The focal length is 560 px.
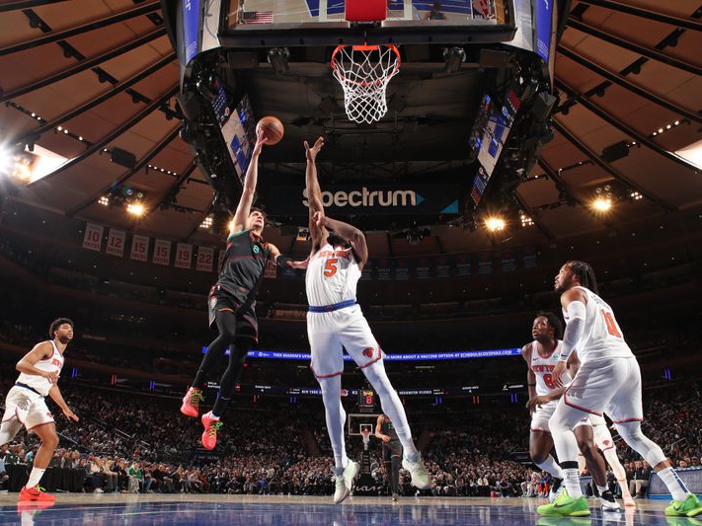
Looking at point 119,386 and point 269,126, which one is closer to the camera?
point 269,126

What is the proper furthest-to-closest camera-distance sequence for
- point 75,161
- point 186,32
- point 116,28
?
point 75,161
point 116,28
point 186,32

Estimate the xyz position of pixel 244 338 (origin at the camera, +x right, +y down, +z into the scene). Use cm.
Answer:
(-111, 78, 574)

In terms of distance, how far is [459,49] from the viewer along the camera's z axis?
323 inches

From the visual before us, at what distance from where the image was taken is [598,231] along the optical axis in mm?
28287

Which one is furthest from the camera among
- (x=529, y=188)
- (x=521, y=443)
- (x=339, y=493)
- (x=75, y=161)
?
(x=521, y=443)

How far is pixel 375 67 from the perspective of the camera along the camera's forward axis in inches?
343

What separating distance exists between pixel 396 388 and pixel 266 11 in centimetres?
3038

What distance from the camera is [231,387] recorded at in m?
5.51

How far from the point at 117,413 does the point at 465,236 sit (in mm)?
20643

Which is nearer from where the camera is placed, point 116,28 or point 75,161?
point 116,28

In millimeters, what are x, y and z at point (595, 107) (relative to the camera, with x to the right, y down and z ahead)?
(6513, -4153, 14955)

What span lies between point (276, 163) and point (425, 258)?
22092 mm

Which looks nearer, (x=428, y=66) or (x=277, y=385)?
(x=428, y=66)

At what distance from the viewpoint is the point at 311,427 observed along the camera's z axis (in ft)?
115

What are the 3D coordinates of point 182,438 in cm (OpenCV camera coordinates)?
(-924, 962, 3016)

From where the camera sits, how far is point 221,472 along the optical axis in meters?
26.4

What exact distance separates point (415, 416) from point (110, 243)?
21.8 metres

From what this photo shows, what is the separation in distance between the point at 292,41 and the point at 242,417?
30767 mm

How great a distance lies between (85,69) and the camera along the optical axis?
1310 cm

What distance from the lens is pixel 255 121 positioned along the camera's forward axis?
35.9 feet

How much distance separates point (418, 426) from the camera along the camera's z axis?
36063 millimetres

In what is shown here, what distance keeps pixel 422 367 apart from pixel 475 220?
26388mm
